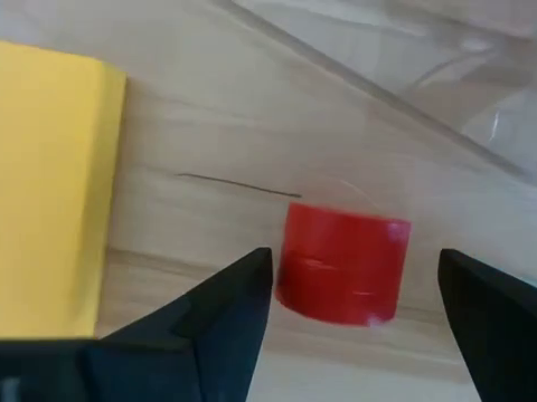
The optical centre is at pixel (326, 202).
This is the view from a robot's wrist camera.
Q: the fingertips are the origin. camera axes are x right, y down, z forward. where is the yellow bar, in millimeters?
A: (-82, -20, -20)
